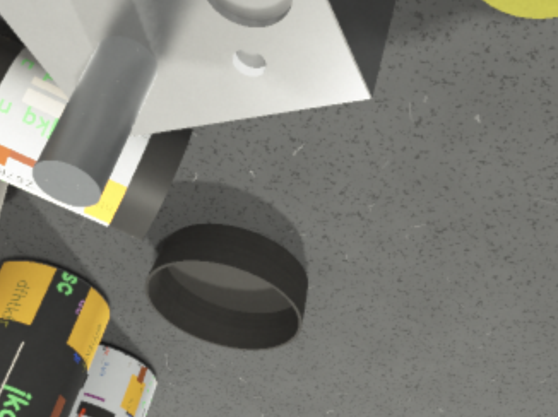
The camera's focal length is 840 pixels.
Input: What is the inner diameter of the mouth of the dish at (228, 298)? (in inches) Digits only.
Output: 3
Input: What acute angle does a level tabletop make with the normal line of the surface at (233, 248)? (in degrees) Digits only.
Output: 5
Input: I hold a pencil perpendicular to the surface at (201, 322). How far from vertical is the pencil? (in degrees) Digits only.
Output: 85
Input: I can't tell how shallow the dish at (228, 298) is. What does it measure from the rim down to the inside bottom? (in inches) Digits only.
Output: 1
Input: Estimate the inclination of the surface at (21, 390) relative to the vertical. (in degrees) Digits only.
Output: 0
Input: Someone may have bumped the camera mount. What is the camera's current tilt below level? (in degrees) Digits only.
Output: 37
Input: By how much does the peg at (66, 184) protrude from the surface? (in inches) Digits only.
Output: 2
